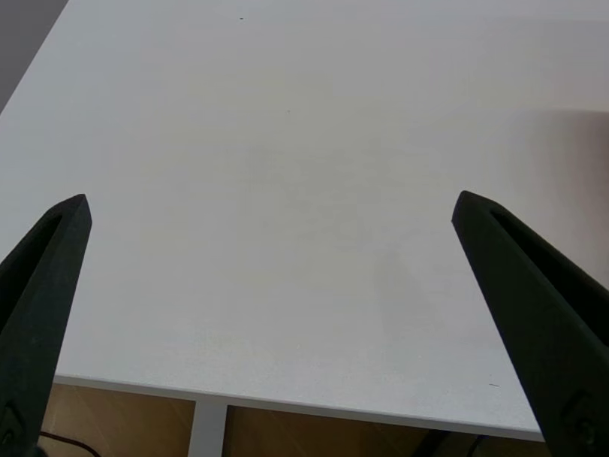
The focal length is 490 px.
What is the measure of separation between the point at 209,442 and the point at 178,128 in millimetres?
700

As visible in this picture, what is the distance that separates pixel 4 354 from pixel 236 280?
22.8 centimetres

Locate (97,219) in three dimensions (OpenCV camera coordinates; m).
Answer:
(-0.141, -0.006, 0.313)

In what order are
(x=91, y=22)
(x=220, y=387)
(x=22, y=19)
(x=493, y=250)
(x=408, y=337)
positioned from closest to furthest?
(x=493, y=250) < (x=220, y=387) < (x=408, y=337) < (x=91, y=22) < (x=22, y=19)

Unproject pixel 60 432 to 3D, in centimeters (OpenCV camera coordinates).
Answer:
(-47.2, 39.6, 88.1)

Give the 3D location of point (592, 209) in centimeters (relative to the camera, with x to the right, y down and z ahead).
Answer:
(19.4, -1.3, 35.5)

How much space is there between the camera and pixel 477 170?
1.204ft

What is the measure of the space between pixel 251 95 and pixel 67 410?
812 mm

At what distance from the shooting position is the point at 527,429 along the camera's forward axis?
264 mm

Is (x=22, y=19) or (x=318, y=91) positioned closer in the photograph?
(x=318, y=91)

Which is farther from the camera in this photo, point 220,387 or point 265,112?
point 265,112

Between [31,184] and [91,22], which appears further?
[91,22]

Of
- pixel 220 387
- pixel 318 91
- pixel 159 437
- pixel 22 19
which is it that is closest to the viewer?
pixel 220 387

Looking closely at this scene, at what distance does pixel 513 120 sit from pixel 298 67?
0.177 meters

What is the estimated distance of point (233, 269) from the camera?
30.1 centimetres

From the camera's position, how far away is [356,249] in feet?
1.044

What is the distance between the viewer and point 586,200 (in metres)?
0.359

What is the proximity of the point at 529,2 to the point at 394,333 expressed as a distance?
0.391 meters

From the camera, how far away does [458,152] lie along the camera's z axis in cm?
37.6

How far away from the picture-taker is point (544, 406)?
0.310 ft

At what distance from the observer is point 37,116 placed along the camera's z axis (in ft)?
1.188

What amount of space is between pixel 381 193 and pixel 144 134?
0.599 ft

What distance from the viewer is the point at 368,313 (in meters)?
0.293
